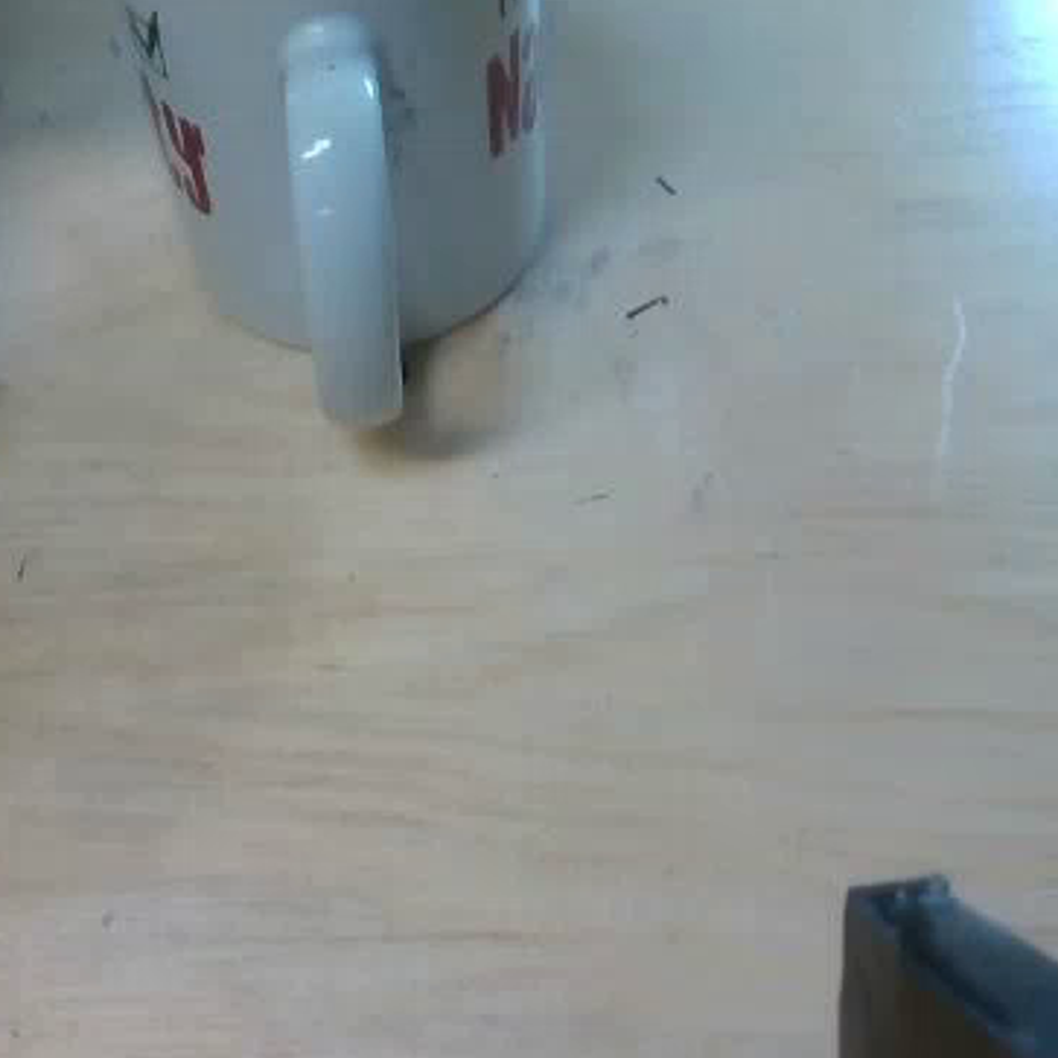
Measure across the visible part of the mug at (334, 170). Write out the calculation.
Physical size: about 7.5 cm
Edges: (173, 174), (543, 166)
Size in the image = sqrt((543 - 173)^2 + (174 - 166)^2) = 370 px
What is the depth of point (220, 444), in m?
0.369
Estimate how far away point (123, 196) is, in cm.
41.4
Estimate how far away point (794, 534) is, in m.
0.337
